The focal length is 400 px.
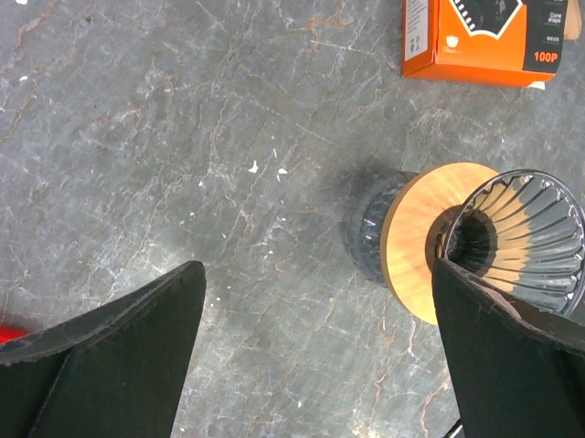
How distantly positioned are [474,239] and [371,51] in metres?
0.194

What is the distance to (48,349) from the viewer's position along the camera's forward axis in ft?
0.243

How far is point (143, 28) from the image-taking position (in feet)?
1.035

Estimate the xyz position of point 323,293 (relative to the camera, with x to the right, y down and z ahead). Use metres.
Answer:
(0.029, 0.070, 0.371)

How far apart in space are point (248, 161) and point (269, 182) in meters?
0.025

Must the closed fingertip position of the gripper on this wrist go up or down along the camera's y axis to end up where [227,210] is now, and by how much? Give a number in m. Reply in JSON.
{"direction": "up", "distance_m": 0.026}

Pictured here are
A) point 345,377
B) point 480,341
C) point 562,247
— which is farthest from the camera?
point 345,377

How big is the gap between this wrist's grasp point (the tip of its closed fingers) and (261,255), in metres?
0.209

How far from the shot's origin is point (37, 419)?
65mm

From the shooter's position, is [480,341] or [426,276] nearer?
[480,341]

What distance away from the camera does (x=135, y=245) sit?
0.331 metres

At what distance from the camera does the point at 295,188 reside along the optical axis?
0.354 m

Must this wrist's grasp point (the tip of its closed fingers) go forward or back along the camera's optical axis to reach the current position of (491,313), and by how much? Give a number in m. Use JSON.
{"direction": "back", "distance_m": 0.057}

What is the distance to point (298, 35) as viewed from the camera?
0.341 m

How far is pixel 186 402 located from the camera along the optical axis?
353mm

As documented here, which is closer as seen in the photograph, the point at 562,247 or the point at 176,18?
the point at 562,247

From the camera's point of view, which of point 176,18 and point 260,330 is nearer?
point 176,18

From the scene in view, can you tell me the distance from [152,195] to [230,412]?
207mm

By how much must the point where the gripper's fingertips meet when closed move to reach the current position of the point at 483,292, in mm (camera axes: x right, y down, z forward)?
(42, 1, -47)

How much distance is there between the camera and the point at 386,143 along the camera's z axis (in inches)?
14.50

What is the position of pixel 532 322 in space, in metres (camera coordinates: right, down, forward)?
(0.053, 0.023, 0.083)

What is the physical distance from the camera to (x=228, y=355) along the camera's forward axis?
35.7 cm

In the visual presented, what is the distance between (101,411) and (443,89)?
0.385 metres

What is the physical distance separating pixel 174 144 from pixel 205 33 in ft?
0.308

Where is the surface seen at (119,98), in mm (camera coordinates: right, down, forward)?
(-134, -94, 317)

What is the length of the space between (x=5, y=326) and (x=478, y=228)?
36.6 centimetres

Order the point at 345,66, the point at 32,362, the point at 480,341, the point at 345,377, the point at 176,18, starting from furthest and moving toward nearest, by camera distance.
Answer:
the point at 345,377
the point at 345,66
the point at 176,18
the point at 480,341
the point at 32,362
